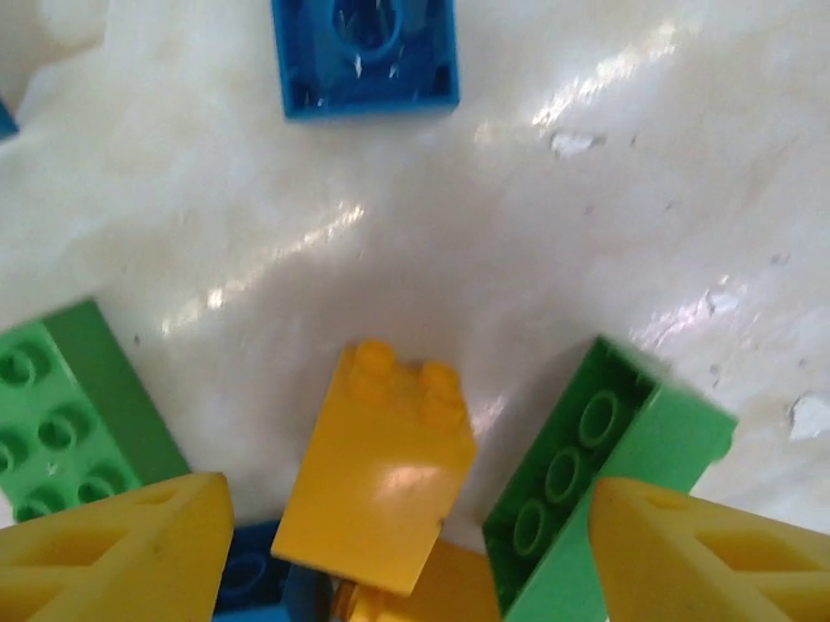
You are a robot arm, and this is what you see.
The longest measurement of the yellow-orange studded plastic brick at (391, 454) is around 4.9 centimeters.
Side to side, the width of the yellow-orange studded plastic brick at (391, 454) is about 3.1 centimeters.
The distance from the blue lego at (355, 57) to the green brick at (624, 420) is 8.9 centimeters.
